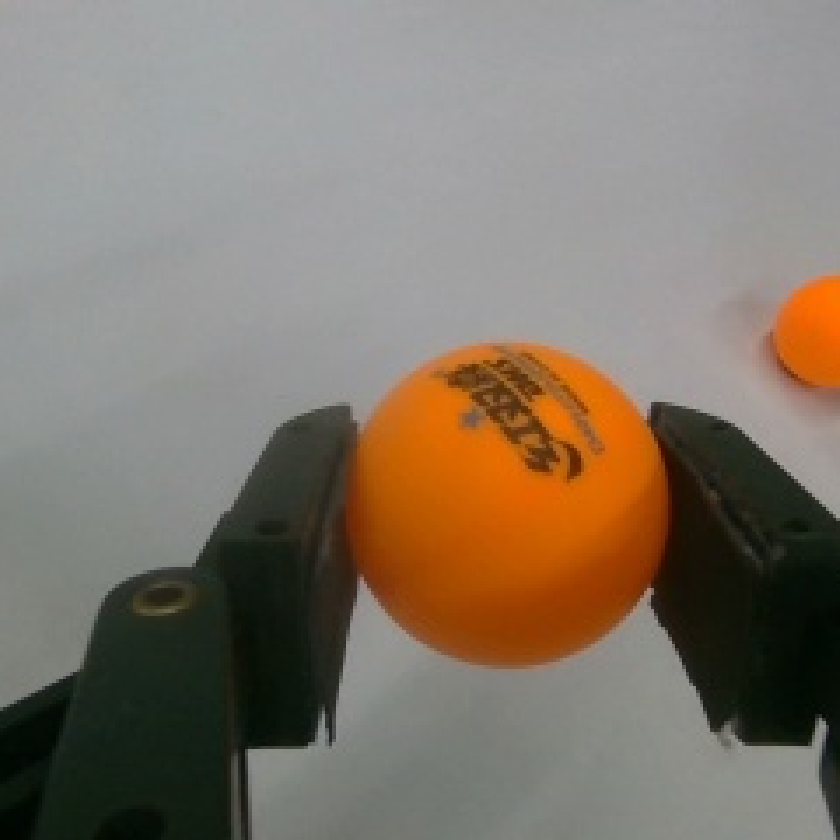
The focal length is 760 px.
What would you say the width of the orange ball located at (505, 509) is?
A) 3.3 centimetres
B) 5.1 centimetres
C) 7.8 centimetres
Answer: A) 3.3 centimetres
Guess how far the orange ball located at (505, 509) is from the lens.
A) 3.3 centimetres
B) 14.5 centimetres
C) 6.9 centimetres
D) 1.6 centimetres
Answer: C) 6.9 centimetres
